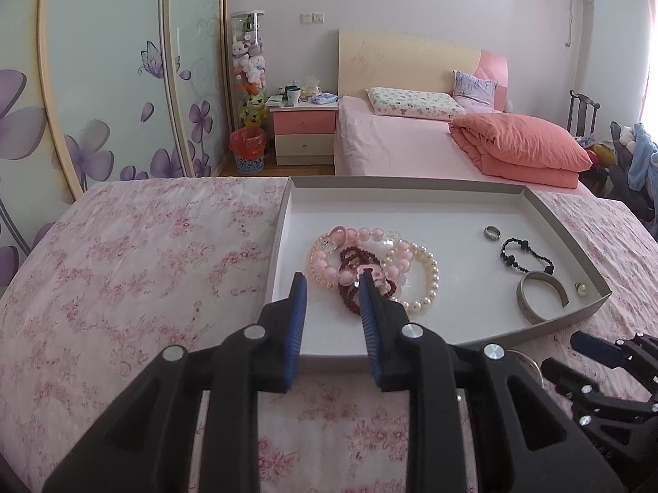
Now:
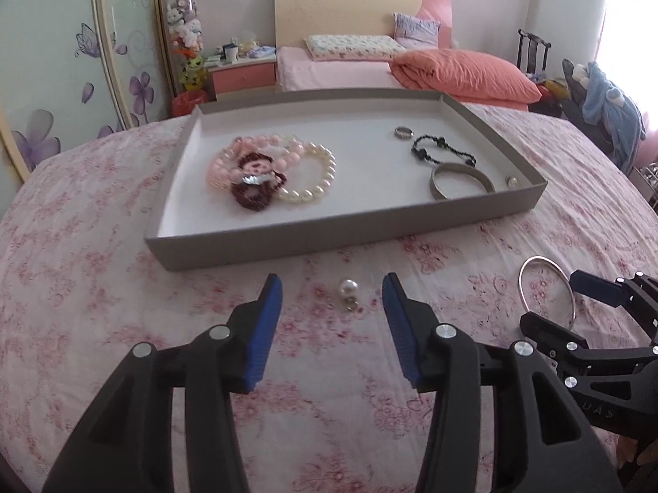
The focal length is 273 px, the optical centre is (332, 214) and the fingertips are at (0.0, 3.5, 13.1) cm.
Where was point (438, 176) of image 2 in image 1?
[524, 285]
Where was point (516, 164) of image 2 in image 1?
[586, 270]
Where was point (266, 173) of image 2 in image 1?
[379, 280]
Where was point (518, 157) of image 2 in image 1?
[590, 265]
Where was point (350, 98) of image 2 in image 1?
[444, 190]
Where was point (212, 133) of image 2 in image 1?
[302, 208]
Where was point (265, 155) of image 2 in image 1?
[370, 252]
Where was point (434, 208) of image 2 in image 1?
[529, 330]
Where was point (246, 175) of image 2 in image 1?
[358, 279]
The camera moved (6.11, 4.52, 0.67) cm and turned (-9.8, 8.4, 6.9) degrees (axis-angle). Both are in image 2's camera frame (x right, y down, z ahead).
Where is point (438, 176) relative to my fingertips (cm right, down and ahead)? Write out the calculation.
Same point in image 1: (524, 285)
Lens distortion: too large to triangulate
Depth ≈ 24.3 cm
Right of the camera ≈ 10.0 cm
Down from the camera ≈ -3.6 cm
Offset = (right, down, depth) - fingertips = (10.0, -3.6, 24.3) - (0.0, 3.5, 13.1) = (10.0, -7.1, 11.2) cm
If I closed now, would that point be between the fingertips? no
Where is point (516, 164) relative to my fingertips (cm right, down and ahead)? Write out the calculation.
Same point in image 1: (586, 270)
Lens distortion: too large to triangulate
Depth ≈ 23.4 cm
Right of the camera ≈ 19.2 cm
Down from the camera ≈ -5.2 cm
Offset = (right, down, depth) - fingertips = (19.2, -5.2, 23.4) - (0.0, 3.5, 13.1) = (19.2, -8.7, 10.3) cm
If I closed now, would that point be between the fingertips? no
